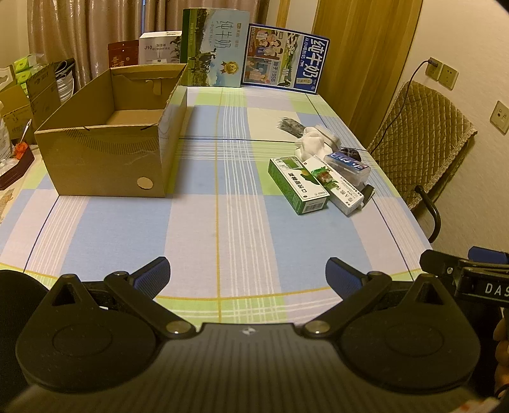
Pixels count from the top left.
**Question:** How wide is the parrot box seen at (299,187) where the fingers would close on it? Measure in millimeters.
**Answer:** 60

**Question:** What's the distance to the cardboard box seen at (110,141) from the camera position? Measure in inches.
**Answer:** 11

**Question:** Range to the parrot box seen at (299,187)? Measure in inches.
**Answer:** 15

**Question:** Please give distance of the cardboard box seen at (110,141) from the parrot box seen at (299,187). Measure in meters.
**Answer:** 0.29

